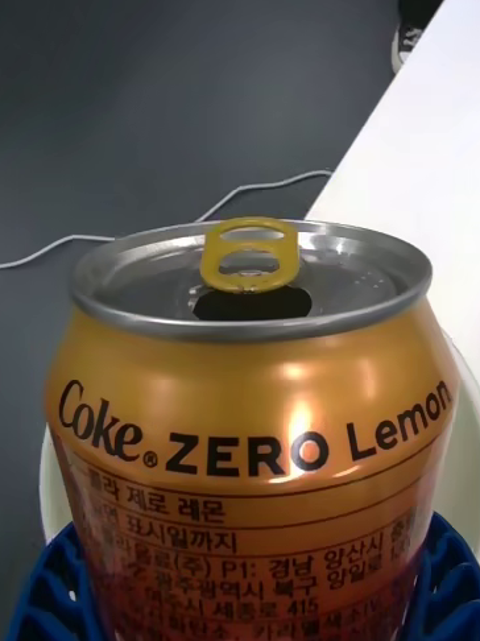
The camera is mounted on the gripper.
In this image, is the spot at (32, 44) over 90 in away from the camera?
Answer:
no
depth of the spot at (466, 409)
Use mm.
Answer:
Approximately 228 mm.
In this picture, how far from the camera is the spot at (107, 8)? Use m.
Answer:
I'd estimate 1.541 m.
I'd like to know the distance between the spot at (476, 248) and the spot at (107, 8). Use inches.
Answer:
It's about 58.4 in.
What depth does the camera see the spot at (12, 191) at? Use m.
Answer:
The spot at (12, 191) sits about 1.408 m away.
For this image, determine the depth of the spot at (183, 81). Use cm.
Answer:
About 146.5 cm from the camera.
